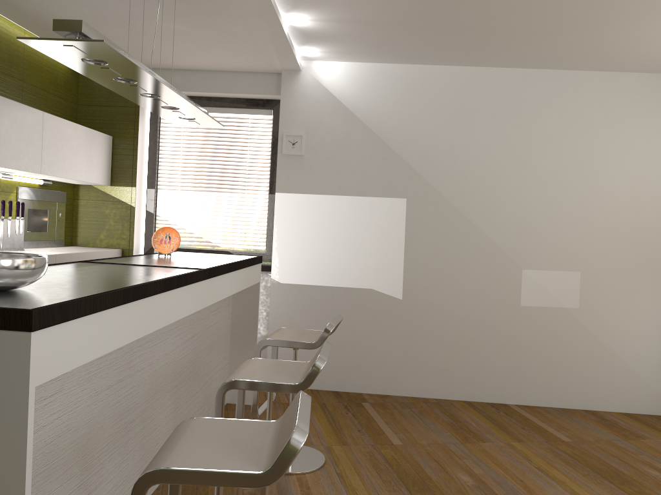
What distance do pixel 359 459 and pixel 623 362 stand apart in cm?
256

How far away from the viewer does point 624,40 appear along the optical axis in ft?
12.7

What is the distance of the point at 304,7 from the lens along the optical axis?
361 centimetres

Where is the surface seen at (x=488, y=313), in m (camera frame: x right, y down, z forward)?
(1.31, 0.55, 4.72)

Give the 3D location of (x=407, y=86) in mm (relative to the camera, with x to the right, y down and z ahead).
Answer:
(635, -1325, 4710)

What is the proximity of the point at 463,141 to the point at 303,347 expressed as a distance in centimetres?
244

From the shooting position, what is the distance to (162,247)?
3.66 metres

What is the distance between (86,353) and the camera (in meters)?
1.66

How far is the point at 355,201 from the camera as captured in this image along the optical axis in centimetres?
477

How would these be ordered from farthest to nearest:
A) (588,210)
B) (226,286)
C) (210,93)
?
(210,93), (588,210), (226,286)

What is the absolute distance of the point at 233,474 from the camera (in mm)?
1447

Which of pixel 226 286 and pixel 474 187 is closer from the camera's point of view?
pixel 226 286

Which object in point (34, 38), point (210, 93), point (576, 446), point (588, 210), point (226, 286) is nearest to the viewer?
point (34, 38)

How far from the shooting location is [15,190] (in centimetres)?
421

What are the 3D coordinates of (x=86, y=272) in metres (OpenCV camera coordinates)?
(-1.02, 0.10, 2.39)

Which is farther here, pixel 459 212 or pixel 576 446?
pixel 459 212

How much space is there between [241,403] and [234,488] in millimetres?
574

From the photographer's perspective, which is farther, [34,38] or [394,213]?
[394,213]

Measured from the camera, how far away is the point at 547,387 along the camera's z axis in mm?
4704

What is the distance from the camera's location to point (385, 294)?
188 inches

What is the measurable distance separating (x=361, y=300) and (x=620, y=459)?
84.7 inches

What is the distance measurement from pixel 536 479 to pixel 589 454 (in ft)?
2.21

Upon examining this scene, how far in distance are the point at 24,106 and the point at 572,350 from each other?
4.44 meters
